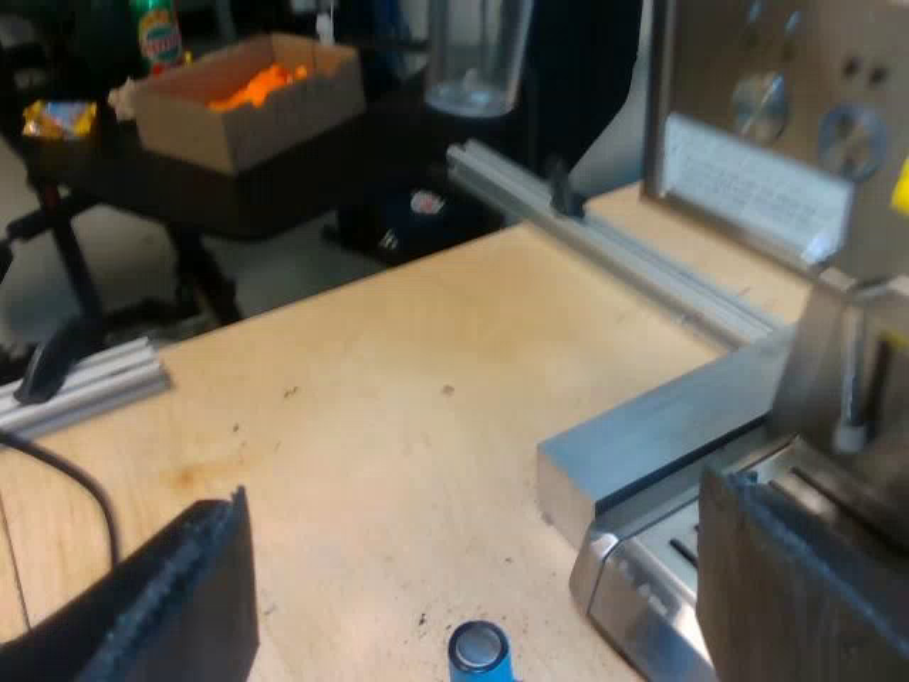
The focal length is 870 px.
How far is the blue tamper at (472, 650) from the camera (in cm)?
35.1
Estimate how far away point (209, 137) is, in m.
1.012
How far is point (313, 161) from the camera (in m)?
1.062
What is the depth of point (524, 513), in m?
0.491
